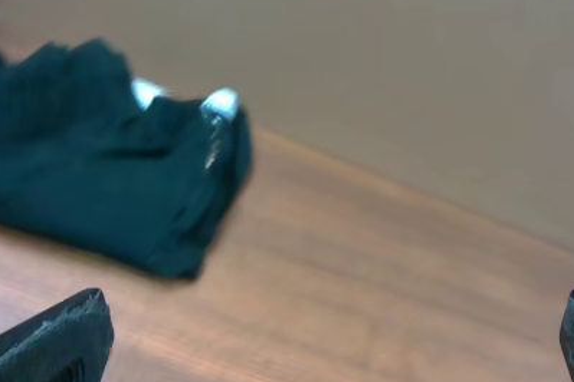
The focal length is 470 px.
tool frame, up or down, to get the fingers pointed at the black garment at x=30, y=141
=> down
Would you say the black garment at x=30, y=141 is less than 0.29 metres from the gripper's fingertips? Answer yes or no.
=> no
